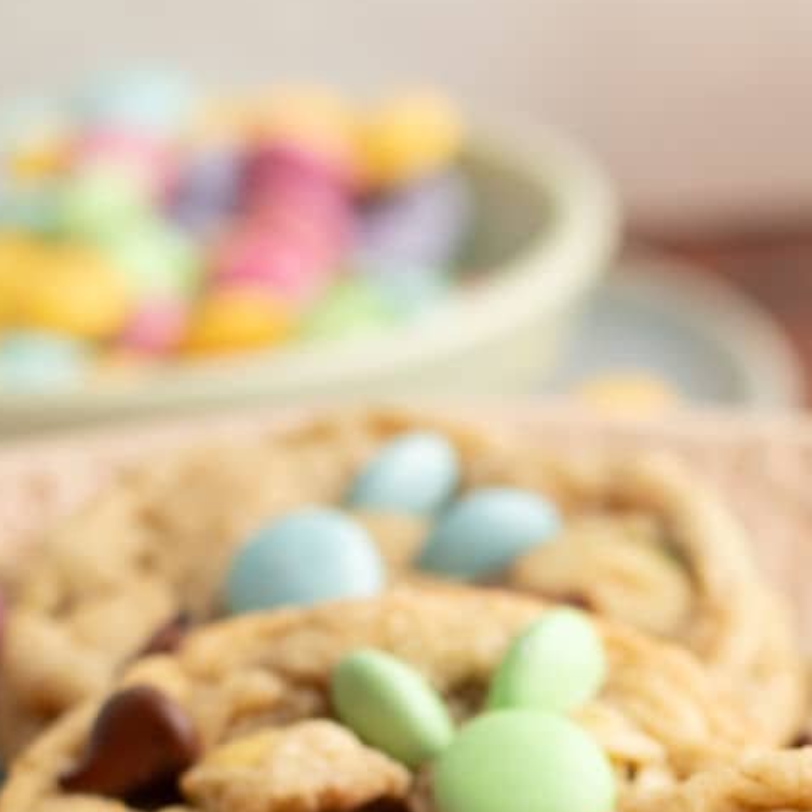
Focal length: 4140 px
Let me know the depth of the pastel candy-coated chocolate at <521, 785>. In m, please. 0.328m
